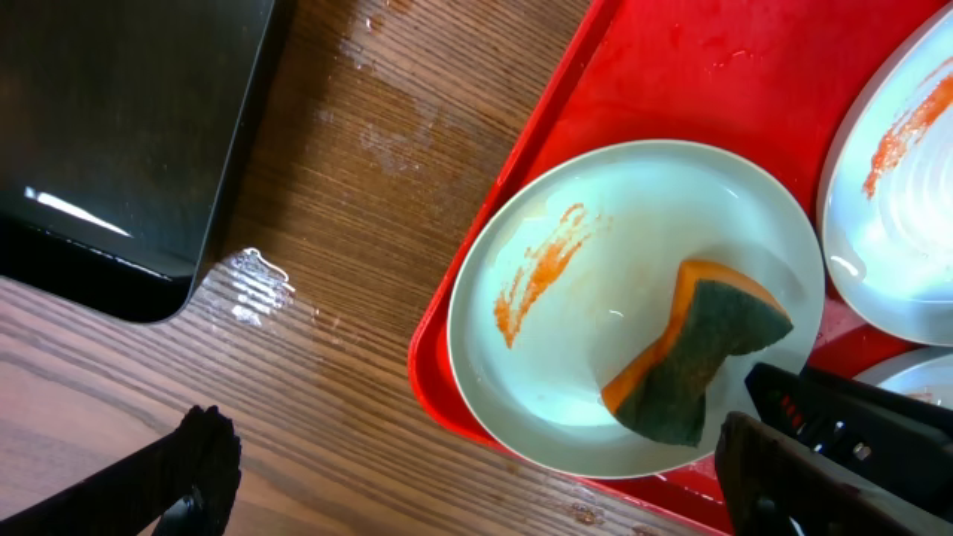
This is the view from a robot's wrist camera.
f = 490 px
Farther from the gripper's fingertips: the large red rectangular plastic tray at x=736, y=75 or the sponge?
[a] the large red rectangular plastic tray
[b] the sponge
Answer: a
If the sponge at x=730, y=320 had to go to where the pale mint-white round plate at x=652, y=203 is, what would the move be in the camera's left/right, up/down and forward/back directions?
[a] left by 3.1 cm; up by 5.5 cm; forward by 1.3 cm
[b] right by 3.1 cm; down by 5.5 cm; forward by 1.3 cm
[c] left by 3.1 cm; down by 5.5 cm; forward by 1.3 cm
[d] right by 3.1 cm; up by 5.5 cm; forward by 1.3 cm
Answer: a
